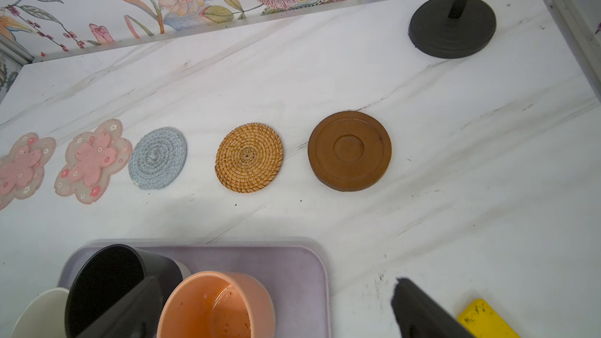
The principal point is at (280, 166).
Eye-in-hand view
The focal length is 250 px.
Using the camera's axis convention (x right, y down, z forward), give the vector in inches that goes from the gripper's fingertips to the peach-orange cup.
=> -2.7, 4.9, 7.5
Express the woven tan disc's location in a fingertip-centered frame whose axes match the camera (x right, y down, z forward). Units: inches.
=> -1.5, -2.3, 10.9
